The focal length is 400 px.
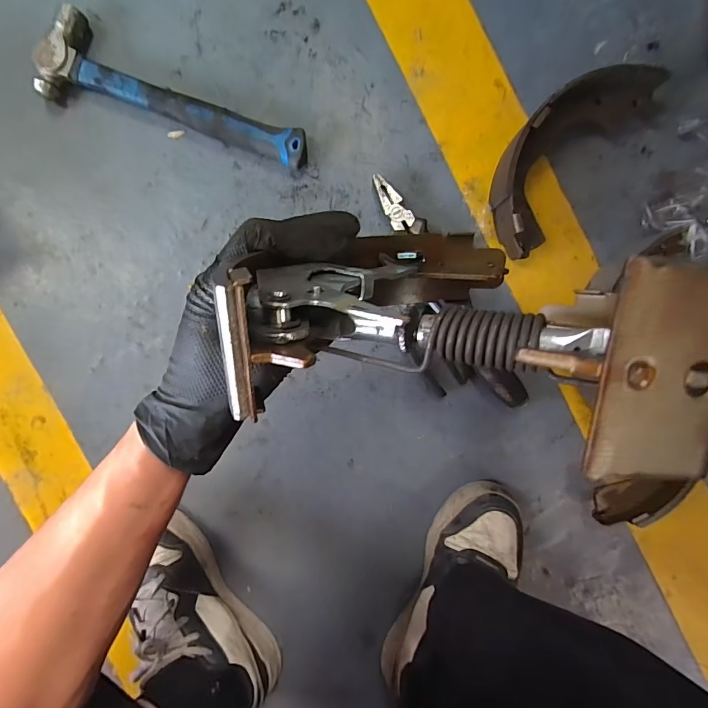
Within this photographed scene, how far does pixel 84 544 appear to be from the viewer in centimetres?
23.5

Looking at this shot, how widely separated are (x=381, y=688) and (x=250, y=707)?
0.169 m

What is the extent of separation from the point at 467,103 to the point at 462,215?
0.447 ft

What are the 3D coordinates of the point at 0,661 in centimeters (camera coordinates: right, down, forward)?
(-19.1, 16.6, 21.8)

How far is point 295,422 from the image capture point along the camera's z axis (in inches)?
19.54

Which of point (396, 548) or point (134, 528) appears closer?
point (134, 528)

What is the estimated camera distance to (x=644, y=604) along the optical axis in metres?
0.511

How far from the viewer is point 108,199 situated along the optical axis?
48.3 cm

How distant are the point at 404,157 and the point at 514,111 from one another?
14.0 centimetres

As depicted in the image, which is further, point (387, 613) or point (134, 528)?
point (387, 613)

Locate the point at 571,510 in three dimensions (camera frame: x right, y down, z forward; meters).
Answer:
(0.272, 0.195, 0.505)

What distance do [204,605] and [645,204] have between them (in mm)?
699

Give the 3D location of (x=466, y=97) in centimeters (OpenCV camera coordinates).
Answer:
(13.3, -30.3, 47.7)

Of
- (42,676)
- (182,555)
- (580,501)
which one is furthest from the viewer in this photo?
(580,501)

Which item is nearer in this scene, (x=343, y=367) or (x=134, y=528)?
(x=134, y=528)

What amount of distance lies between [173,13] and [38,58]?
0.157 m

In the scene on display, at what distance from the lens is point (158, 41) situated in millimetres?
474

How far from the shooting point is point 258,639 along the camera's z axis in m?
0.481

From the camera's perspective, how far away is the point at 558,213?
0.475m

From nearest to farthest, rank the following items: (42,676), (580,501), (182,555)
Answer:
(42,676) < (182,555) < (580,501)

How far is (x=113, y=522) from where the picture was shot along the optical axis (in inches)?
9.47

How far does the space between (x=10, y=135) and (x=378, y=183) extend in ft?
1.437

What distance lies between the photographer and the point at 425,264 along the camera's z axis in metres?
0.302
